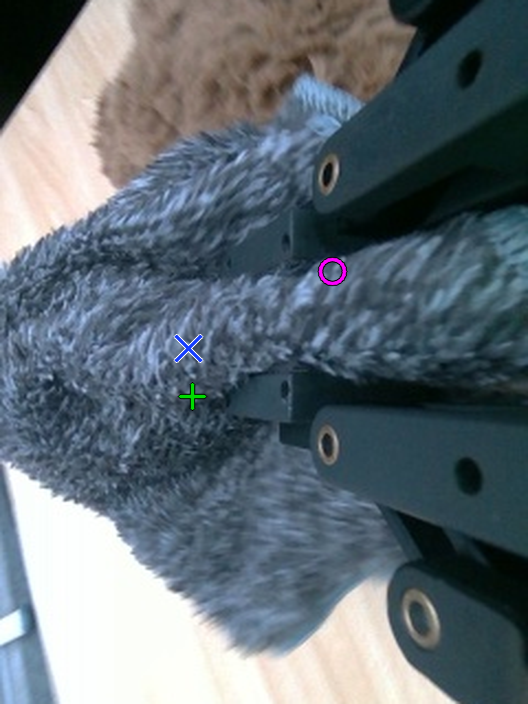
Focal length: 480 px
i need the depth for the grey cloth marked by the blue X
95 mm.

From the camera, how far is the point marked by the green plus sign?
101 mm.

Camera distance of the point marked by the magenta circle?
77 mm.

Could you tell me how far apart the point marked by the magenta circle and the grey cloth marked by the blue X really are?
34 mm.

